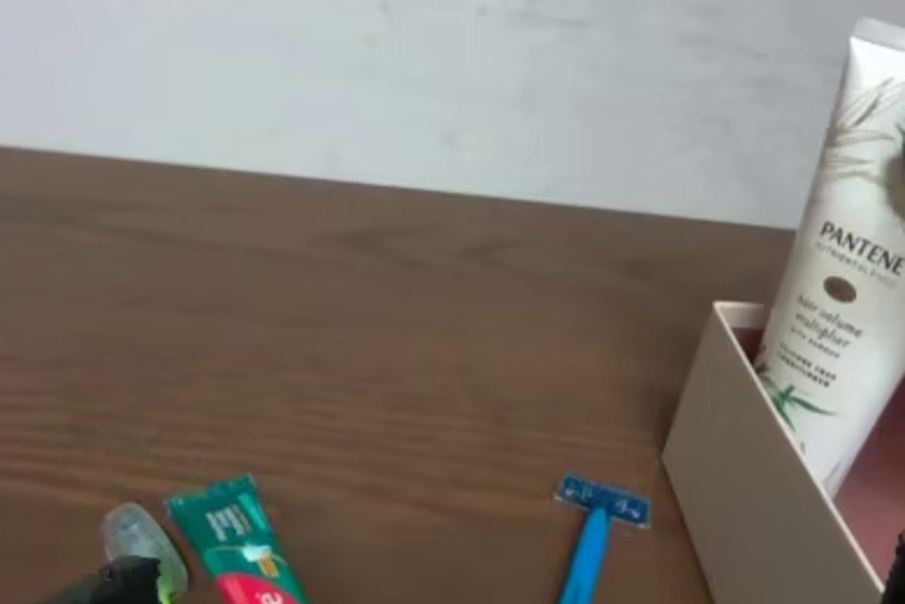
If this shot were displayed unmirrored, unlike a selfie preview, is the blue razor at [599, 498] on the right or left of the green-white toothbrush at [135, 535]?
right
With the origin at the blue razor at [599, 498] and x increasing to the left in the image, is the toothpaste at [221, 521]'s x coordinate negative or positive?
positive
